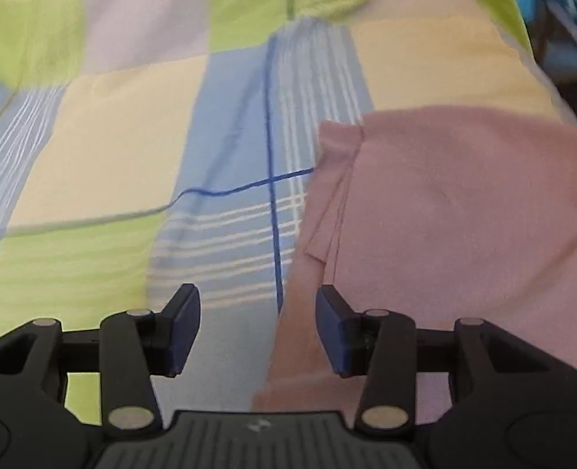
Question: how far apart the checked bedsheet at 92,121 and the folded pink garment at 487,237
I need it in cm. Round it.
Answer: 32

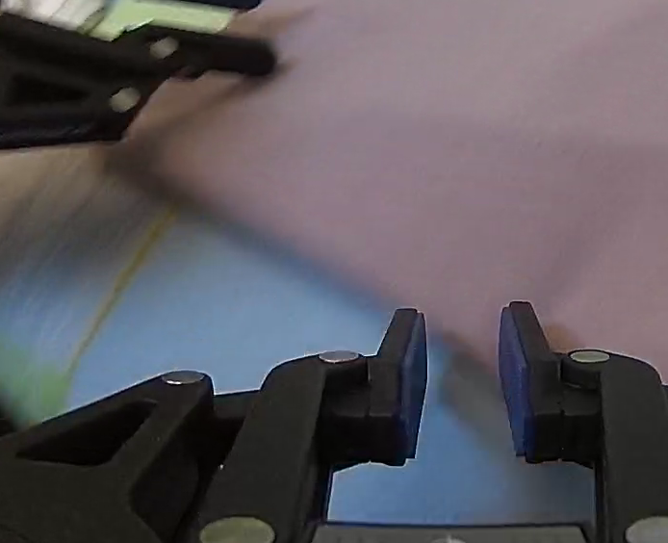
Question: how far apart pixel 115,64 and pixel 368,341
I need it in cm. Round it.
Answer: 12

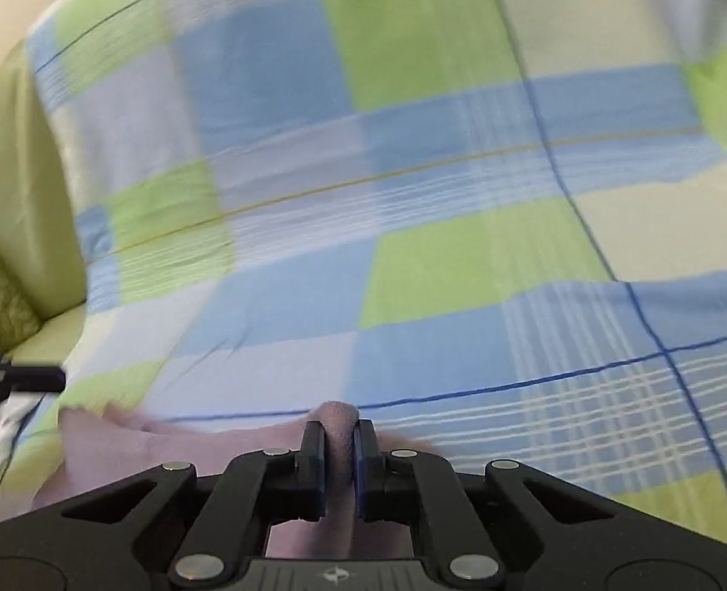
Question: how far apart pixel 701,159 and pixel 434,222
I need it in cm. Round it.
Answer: 27

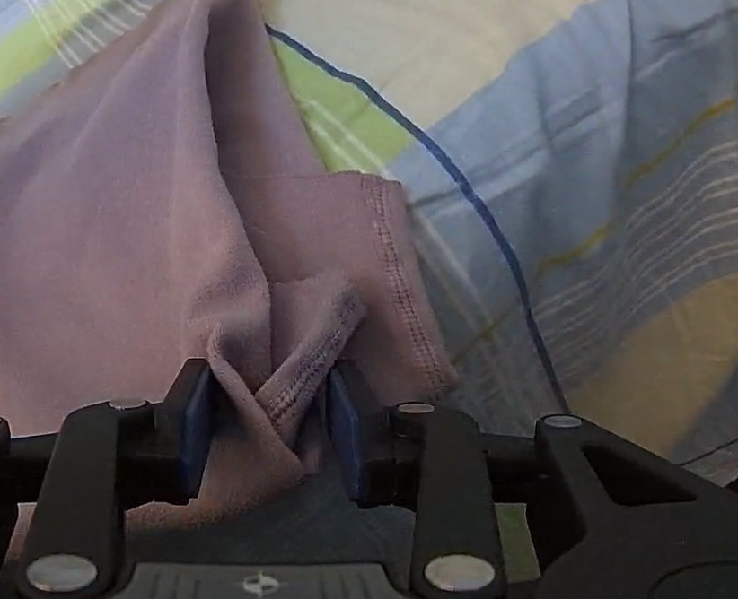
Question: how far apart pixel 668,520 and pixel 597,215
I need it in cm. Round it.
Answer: 17

